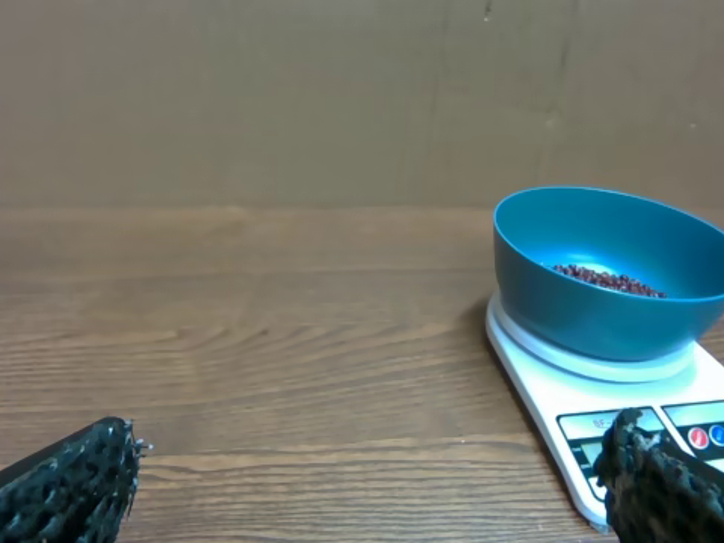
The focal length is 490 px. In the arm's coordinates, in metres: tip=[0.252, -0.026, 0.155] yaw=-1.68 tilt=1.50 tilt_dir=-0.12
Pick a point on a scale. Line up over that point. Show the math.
Scale: at (714, 438)
Where the gripper would land: below the picture
Error right in the picture ≈ 0.216 m
Error up in the picture ≈ 0.140 m
Picture right, in the arm's axes = (cos(yaw), sin(yaw)) = (cos(-1.68), sin(-1.68)) = (-0.109, -0.994)
Picture up, in the arm's axes = (-sin(yaw), cos(yaw)) = (0.994, -0.109)
Move = error right × picture right + error up × picture up = 0.216 × (-0.109, -0.994) + 0.140 × (0.994, -0.109) = (0.116, -0.230) m
Target = tip + move = (0.252, -0.026) + (0.116, -0.230) = (0.368, -0.256) m
Distance to move = √(0.116² + (-0.230)²) = 0.258 m
Lined up before moving (within 0.02 m)? 0.258 ≥ 0.02, so no
